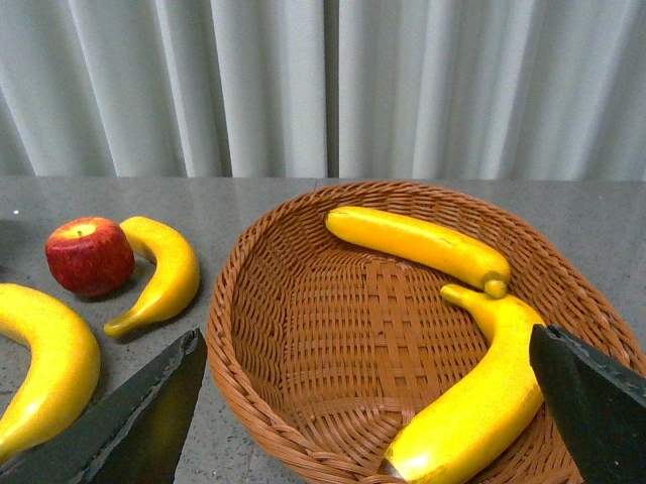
(1) In a right-to-left scan of the image, is the bright yellow banana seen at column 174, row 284 met after or before the midpoint?
Solution: after
(2) Splitting the image down the middle and listing items per half, on which half's list, right or left, does the apple appear?
Solution: left
(3) If a curtain were drawn across the photo starting from the right edge, would the bright yellow banana be hidden before the centre is?
Solution: no
